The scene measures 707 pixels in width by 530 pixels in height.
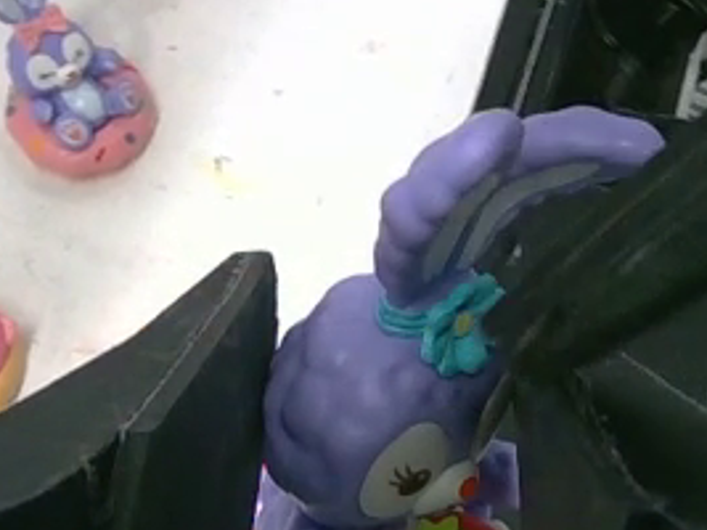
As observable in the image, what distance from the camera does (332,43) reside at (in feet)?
1.686

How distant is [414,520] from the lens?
0.439ft

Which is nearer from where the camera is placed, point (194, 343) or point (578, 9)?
point (194, 343)

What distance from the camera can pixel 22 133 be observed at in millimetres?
452

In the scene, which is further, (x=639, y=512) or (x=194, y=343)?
(x=194, y=343)

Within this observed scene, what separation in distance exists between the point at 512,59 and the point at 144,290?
0.221 metres

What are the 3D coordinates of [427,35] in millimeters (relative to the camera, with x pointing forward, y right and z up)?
(527, 38, 118)

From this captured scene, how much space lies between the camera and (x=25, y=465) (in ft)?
0.265

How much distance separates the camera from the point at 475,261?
126 millimetres

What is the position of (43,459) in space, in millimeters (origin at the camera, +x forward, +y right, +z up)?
(82, -23, -14)

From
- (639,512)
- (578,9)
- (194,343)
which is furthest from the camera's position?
(578,9)

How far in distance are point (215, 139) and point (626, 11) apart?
0.695 feet

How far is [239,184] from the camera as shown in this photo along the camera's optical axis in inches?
19.09

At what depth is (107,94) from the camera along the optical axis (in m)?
0.455

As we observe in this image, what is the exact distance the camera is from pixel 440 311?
12.2 cm

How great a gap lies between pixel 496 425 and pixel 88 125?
353mm

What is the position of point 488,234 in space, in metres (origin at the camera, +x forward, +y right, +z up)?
(0.123, 0.016, 0.004)

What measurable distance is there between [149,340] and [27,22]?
34.8cm

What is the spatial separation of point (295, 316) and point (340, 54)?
13.4 centimetres

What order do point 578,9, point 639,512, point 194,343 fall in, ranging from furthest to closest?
point 578,9
point 194,343
point 639,512

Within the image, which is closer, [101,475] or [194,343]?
[101,475]

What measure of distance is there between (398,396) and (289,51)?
0.405 m

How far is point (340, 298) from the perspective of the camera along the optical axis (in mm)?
129
